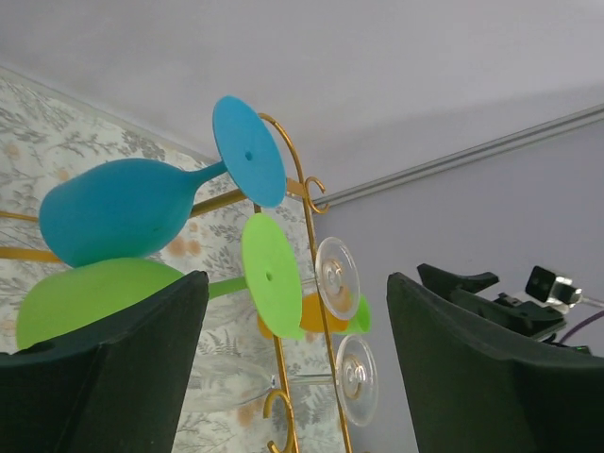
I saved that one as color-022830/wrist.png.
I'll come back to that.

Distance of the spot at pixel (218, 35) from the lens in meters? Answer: approx. 0.455 m
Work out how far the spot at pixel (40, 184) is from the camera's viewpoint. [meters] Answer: approx. 0.447 m
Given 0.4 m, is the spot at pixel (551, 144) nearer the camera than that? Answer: no
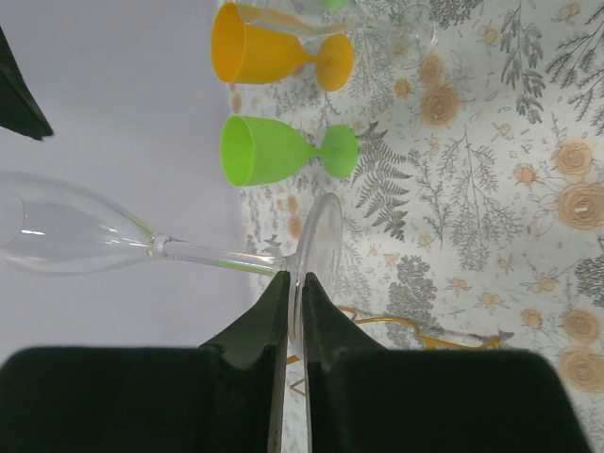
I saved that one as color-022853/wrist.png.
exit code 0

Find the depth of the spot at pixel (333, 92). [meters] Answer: approx. 0.519 m
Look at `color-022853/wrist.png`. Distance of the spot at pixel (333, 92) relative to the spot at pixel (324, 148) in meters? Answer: approx. 0.081 m
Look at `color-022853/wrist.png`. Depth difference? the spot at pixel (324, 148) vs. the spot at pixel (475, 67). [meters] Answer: approx. 0.187 m
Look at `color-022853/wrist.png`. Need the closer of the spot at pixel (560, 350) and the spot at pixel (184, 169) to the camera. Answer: the spot at pixel (560, 350)
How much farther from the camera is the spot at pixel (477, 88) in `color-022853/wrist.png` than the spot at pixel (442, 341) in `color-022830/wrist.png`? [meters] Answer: 0.273 m
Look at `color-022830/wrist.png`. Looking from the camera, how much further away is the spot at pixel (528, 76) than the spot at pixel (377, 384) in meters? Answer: approx. 0.326 m
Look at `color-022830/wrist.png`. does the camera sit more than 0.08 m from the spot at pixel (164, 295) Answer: yes
